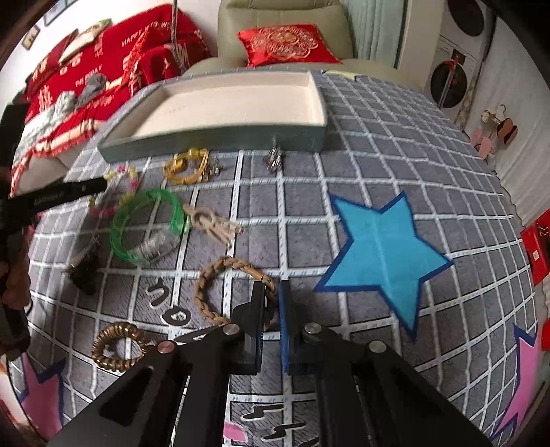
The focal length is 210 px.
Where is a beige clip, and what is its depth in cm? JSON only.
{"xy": [222, 230], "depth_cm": 16.2}
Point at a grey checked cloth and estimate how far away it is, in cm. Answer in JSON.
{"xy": [390, 143], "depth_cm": 22.1}
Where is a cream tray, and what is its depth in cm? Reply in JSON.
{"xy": [245, 109], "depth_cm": 25.6}
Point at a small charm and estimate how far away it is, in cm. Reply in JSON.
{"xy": [274, 159], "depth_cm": 19.8}
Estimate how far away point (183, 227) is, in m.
0.166
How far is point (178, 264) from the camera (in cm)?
15.0
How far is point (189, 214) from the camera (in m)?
0.165
